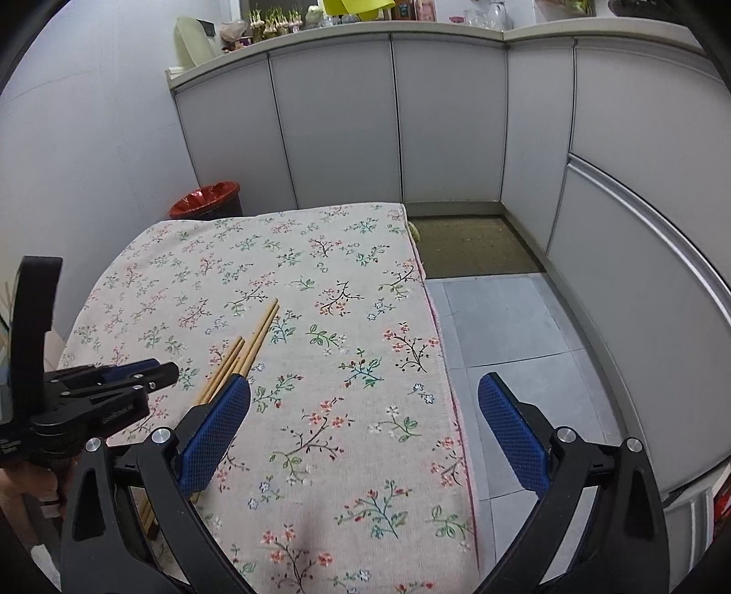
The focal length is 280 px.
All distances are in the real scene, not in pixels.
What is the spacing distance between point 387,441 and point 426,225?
0.957 meters

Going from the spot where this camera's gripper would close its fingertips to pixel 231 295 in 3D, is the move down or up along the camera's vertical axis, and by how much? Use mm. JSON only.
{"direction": "up", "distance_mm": 41}

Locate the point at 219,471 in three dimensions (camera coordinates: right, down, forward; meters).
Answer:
(-0.125, 0.147, 0.183)

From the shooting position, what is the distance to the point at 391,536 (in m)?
0.140

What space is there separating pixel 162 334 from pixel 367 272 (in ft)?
0.958

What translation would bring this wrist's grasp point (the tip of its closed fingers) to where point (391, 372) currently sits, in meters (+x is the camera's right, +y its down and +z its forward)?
(0.022, 0.029, 0.117)

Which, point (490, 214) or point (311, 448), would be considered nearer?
point (311, 448)

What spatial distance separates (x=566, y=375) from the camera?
1.712 ft

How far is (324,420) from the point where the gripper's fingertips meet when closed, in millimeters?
117

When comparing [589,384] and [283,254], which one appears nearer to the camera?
[283,254]

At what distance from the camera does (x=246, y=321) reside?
31.3cm

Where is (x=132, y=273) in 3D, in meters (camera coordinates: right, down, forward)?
(-0.463, -0.050, 0.417)

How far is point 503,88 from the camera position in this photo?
68.0 cm

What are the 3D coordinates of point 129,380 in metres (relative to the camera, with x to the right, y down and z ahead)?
(-0.151, 0.052, 0.127)

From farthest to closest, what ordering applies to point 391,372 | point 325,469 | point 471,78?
1. point 471,78
2. point 391,372
3. point 325,469

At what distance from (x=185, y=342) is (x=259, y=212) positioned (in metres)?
0.858

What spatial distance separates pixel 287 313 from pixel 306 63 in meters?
0.848

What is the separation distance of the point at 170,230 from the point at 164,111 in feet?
2.008

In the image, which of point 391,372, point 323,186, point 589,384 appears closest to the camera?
point 391,372

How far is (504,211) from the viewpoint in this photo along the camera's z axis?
100.8cm

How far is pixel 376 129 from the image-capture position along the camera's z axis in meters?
0.824

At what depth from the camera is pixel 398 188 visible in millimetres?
981

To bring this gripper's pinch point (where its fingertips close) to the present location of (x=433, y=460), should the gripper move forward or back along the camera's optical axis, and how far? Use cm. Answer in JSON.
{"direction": "forward", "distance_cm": 5.1}

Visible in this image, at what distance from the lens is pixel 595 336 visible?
501 mm

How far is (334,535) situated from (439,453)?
0.099 m

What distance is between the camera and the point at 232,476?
0.592ft

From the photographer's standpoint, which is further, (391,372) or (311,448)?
(391,372)
